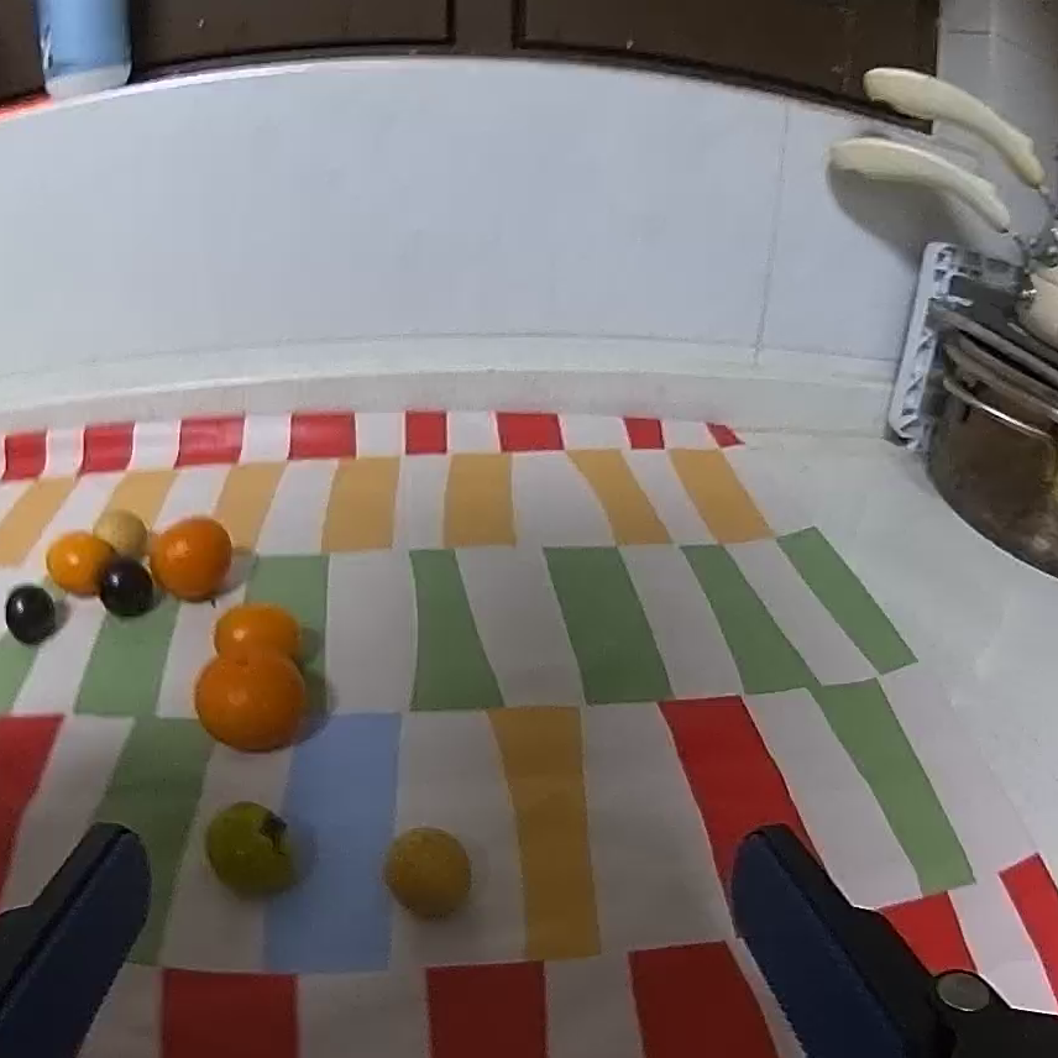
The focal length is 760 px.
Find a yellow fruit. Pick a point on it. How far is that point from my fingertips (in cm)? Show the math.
Where the fingertips would meet: pixel (446, 819), depth ≈ 12.9 cm
Yellow fruit: pixel (429, 870), depth ≈ 21.3 cm
Ahead = object depth − fingertip depth = 21.3 − 12.9 = 8.4 cm
Right of the fingertips ≈ -0.4 cm
Down from the fingertips ≈ 3.9 cm
Straight-line distance = √(ahead² + right² + down²) = √(8.4² + (-0.4)² + 3.9²) = 9.3 cm
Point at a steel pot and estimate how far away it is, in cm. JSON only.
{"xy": [1033, 490], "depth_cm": 36.4}
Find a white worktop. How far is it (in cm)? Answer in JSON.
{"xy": [1033, 697], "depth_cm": 28.7}
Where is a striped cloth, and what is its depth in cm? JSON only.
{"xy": [527, 1056], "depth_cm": 18.1}
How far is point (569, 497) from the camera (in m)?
0.424
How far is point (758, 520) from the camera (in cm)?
40.2
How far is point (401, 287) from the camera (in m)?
0.454
